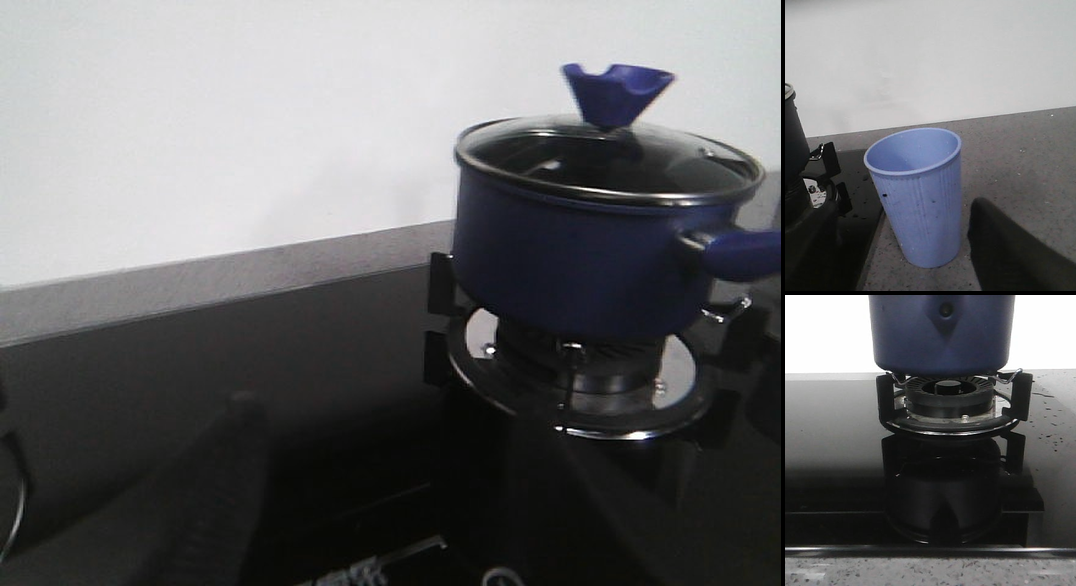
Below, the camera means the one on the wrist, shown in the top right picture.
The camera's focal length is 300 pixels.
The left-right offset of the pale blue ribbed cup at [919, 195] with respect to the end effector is 1.0 cm to the right.
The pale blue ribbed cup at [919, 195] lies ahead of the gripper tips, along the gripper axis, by 9.9 cm.
